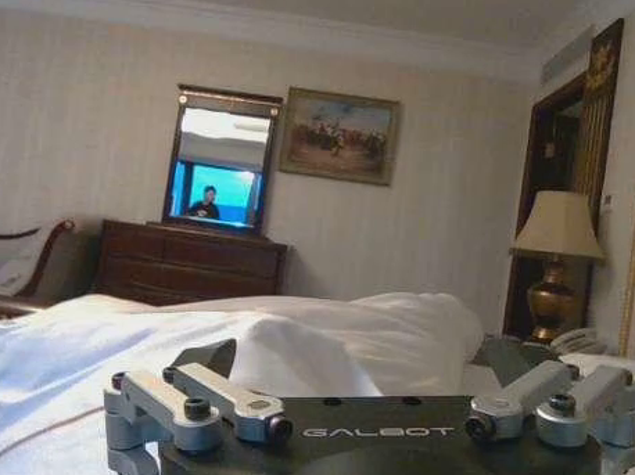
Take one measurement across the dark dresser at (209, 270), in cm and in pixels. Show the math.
Actual size ~ 111.5 cm
Opposite edges: (100, 258), (282, 278)
Size in the image = sqrt((282 - 100)**2 + (278 - 258)**2) = 183 px
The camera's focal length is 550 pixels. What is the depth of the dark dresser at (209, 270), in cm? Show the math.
Distance from the camera = focal length * actual size / size in the image = 550 * 111.5 / 183 = 335.1 cm
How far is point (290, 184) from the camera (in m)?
3.810
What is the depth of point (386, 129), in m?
3.823
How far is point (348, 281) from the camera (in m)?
3.788
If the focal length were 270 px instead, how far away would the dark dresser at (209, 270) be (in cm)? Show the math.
Distance from the camera = focal length * actual size / size in the image = 270 * 111.5 / 183 = 164.5 cm
